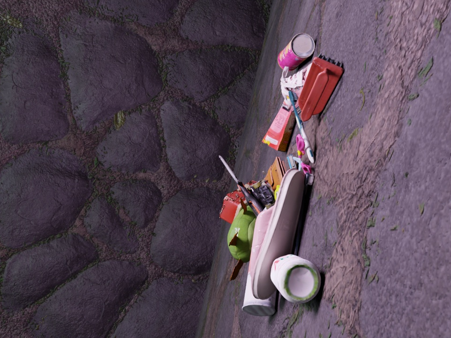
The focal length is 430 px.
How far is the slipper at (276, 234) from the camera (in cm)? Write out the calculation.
Opposite edges: (301, 171), (260, 299)
Real size across the line of sight ≈ 27.4 cm
Size in pixels = sqrt((301 - 260)^2 + (299 - 171)^2) = 134 px
Depth = focal length * real size / size in pixels = 430 * 27.4 / 134 = 87.9 cm
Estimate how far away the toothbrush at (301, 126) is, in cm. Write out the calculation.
Opposite edges: (289, 90), (313, 163)
Real size across the line of sight ≈ 16.8 cm
Size in pixels = sqrt((313 - 289)^2 + (163 - 90)^2) = 77 px
Depth = focal length * real size / size in pixels = 430 * 16.8 / 77 = 93.8 cm
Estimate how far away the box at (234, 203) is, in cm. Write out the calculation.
Opposite edges: (253, 180), (227, 222)
Real size across the line of sight ≈ 15.3 cm
Size in pixels = sqrt((253 - 227)^2 + (222 - 180)^2) = 49 px
Depth = focal length * real size / size in pixels = 430 * 15.3 / 49 = 134.3 cm
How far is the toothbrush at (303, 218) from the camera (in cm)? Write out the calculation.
Opposite edges: (310, 173), (296, 254)
Real size across the line of sight ≈ 16.5 cm
Size in pixels = sqrt((310 - 296)^2 + (254 - 173)^2) = 82 px
Depth = focal length * real size / size in pixels = 430 * 16.5 / 82 = 86.5 cm
